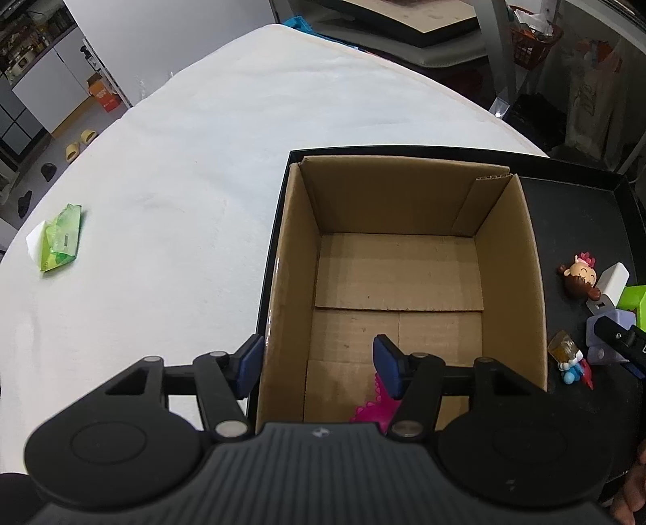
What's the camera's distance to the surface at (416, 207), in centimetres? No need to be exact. 21 centimetres
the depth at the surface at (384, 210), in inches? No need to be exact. 9 inches
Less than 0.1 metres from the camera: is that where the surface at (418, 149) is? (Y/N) N
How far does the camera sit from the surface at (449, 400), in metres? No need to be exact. 0.19 metres
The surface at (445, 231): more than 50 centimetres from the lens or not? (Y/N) N
